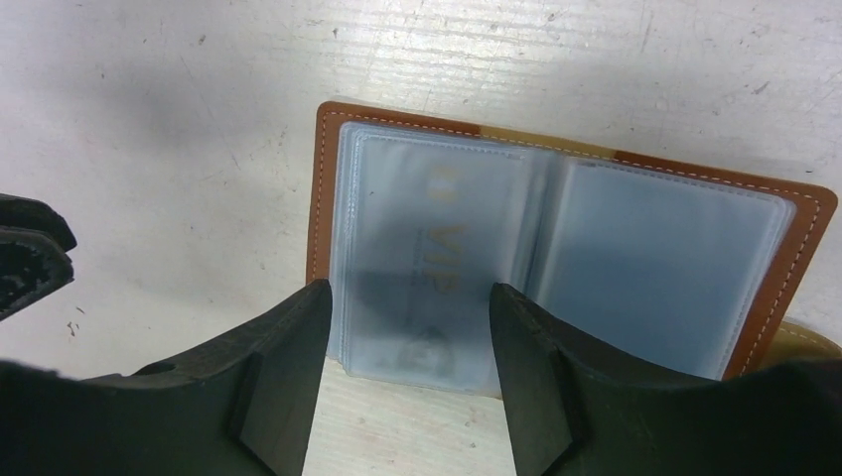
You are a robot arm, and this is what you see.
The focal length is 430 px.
Bucketing x into two bins where bin 0 is the left half, which does the brown leather wallet fall in, column 0 or column 1?
column 1
If the brown leather wallet gets towed away from the middle of the image, which side goes first, left or right?
right
